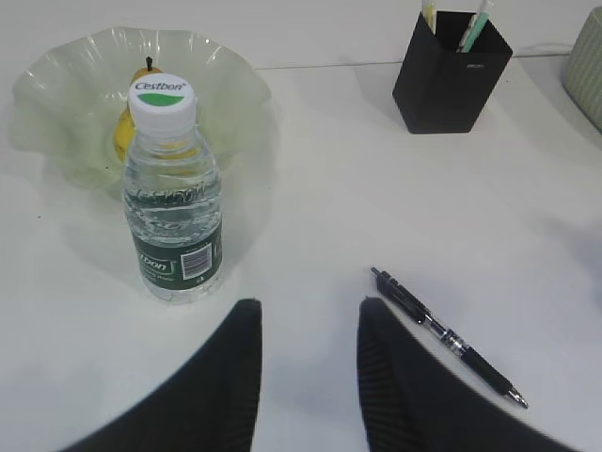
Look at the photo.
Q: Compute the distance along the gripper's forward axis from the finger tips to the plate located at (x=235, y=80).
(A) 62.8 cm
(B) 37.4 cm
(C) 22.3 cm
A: B
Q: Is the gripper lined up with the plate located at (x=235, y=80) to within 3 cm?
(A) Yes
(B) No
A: B
